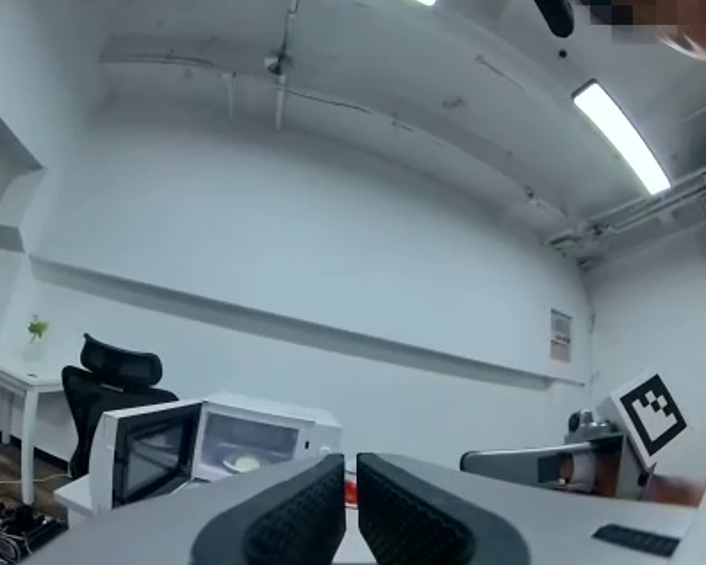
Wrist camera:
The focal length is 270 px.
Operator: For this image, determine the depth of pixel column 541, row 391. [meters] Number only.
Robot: 2.38
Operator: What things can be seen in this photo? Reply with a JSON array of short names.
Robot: ["microwave", "office chair", "white table", "green plant", "ceiling light", "black and white square marker", "paper on the wall", "gripper fingers"]
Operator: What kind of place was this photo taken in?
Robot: An indoor room with white walls
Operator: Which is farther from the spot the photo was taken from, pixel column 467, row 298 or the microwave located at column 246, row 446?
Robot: pixel column 467, row 298
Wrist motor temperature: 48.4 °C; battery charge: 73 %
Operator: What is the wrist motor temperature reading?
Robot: 48.4 °C
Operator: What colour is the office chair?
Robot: Black
